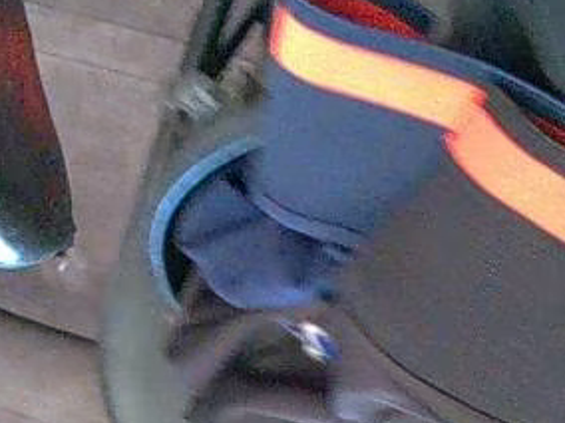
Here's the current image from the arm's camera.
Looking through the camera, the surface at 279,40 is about 202 millimetres away.
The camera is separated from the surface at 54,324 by 1038 millimetres.
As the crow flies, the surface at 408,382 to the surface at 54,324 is 889 millimetres.
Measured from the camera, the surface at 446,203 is 201 millimetres away.
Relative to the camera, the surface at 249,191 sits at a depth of 311 millimetres.
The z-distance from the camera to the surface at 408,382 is 220 millimetres.
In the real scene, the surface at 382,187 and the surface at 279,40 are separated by 46 millimetres, point to point.
